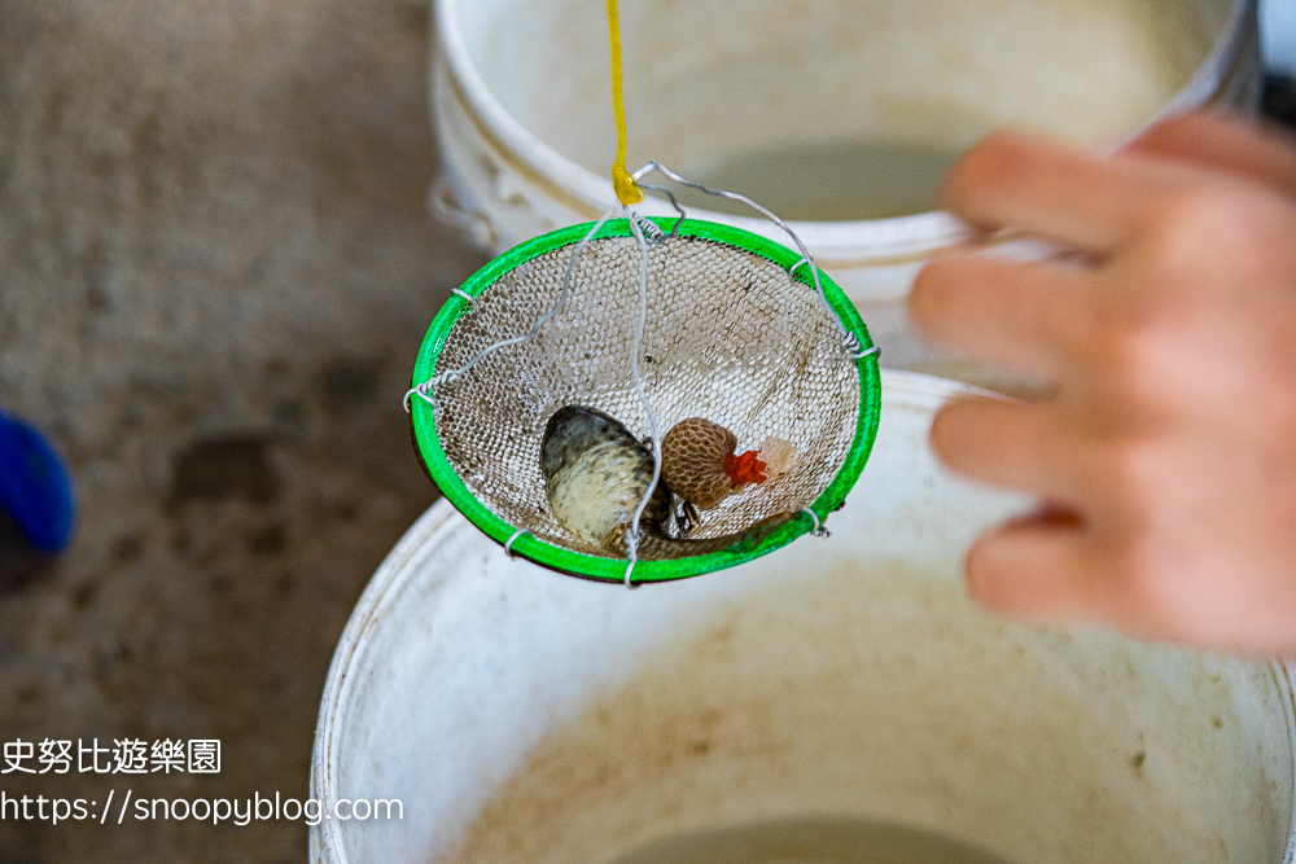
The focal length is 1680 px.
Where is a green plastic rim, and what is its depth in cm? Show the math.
Position in the image: (620, 564)
Edges: (414, 424), (880, 400)
Apparent size = sqrt((880 - 414)**2 + (424 - 400)**2) = 467 px
Real size ~ 12.3 cm
Distance from the camera = focal length * real size / apparent size = 1680 * 12.3 / 467 = 44.2 cm
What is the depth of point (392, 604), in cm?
49.6
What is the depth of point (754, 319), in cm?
51.7
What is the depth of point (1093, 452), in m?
0.348
